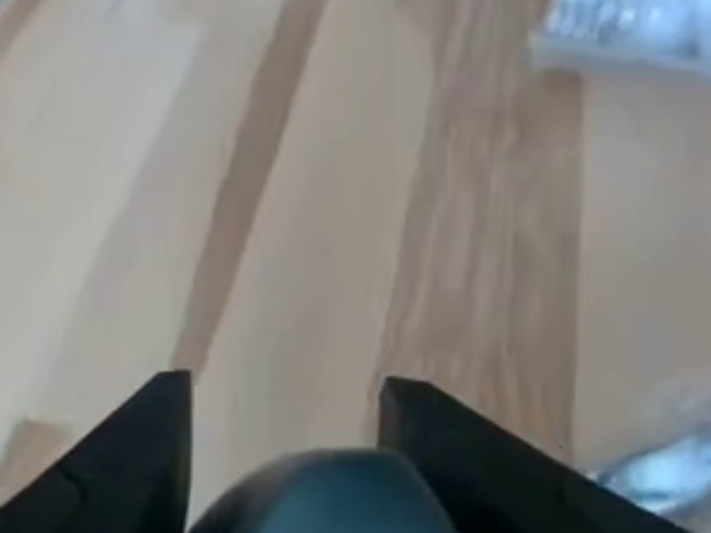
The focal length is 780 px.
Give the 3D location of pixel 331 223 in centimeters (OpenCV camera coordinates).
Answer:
(-0.8, -1.3, 23.0)

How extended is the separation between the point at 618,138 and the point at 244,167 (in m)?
0.11

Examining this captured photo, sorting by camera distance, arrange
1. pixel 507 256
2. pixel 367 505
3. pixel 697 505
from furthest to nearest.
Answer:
pixel 507 256 → pixel 697 505 → pixel 367 505

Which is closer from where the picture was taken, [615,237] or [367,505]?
[367,505]

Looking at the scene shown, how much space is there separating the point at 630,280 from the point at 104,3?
0.725ft

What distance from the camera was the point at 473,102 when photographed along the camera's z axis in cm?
25.9

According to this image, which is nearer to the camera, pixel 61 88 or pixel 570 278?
pixel 570 278

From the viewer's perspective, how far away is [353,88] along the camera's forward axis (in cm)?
26.6

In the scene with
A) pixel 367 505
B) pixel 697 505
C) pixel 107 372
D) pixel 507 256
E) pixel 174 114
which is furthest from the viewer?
pixel 174 114

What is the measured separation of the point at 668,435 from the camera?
0.622 ft

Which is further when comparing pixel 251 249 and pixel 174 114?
pixel 174 114

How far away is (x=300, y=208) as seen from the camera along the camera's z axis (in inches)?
9.20

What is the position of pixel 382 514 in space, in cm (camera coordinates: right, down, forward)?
(0.2, 2.2, 7.1)

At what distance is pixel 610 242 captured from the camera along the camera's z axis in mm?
224

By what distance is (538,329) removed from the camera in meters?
0.21

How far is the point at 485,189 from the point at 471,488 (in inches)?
6.60

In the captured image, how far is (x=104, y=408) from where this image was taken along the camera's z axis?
0.19 m

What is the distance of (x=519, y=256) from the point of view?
0.22 meters

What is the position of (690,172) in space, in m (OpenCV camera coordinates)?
(0.092, -0.026, 0.238)

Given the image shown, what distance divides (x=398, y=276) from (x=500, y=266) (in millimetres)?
27

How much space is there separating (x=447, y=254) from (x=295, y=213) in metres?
0.04

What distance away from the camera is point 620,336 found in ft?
0.68

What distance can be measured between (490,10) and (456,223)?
100 millimetres
